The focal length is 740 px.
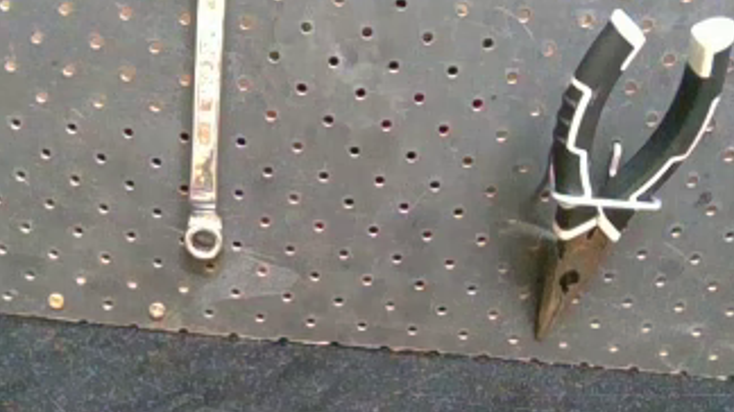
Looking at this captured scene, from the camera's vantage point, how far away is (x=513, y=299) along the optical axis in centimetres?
37.3

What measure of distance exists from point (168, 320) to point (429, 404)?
140mm

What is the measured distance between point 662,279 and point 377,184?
148 millimetres

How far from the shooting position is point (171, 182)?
1.133ft

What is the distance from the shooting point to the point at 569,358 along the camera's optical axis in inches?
15.22

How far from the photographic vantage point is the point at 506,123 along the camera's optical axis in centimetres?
34.0

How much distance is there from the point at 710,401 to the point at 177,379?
265mm

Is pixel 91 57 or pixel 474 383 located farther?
pixel 474 383

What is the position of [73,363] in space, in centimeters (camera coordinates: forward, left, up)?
(34.2, 14.3, -7.7)

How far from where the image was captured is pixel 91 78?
1.067 feet

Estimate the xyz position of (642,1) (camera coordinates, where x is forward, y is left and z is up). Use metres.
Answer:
(0.323, -0.113, 0.084)

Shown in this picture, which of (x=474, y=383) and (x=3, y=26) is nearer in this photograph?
(x=3, y=26)

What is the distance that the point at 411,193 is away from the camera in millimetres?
351

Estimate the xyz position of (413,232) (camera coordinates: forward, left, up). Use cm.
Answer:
(35.8, -2.2, -1.3)

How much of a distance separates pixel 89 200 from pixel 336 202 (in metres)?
0.119

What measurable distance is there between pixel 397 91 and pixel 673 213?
0.143 metres

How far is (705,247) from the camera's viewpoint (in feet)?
1.196

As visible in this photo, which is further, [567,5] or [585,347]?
[585,347]

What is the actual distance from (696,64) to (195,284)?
0.240 metres

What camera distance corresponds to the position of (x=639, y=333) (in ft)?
1.253

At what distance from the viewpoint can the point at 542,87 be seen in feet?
1.098
